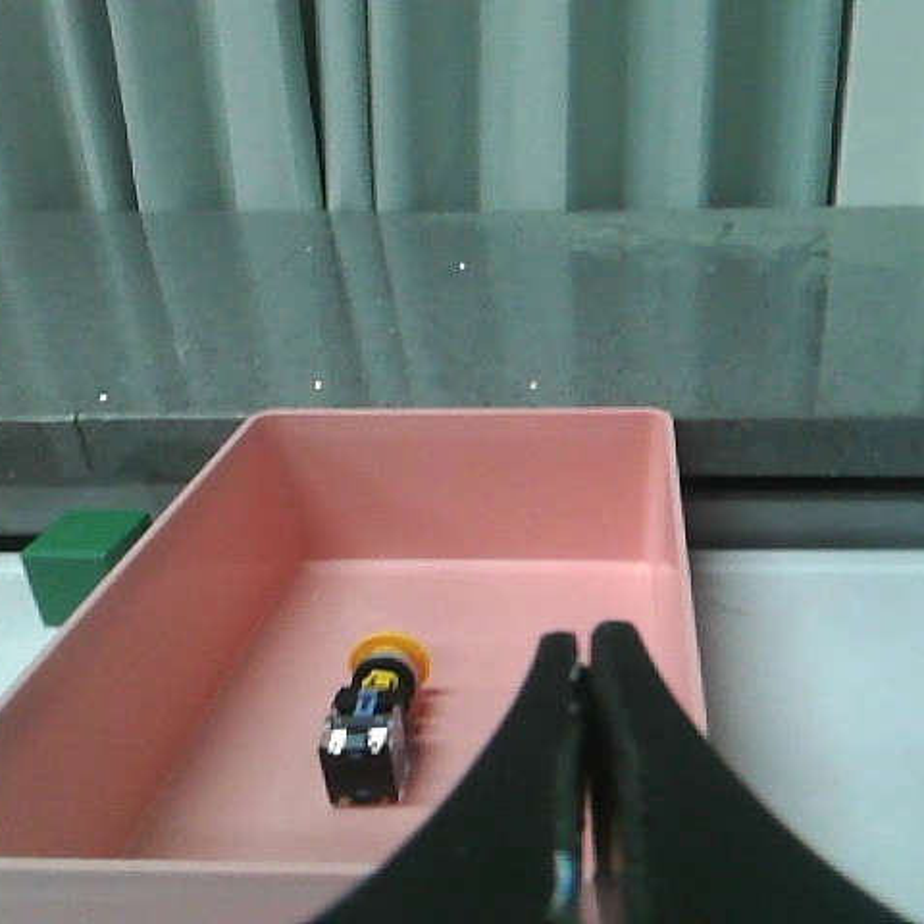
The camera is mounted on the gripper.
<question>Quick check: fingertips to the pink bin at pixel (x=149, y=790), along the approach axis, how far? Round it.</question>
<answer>approx. 0.23 m</answer>
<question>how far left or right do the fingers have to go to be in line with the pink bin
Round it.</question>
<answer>left by 0.19 m</answer>
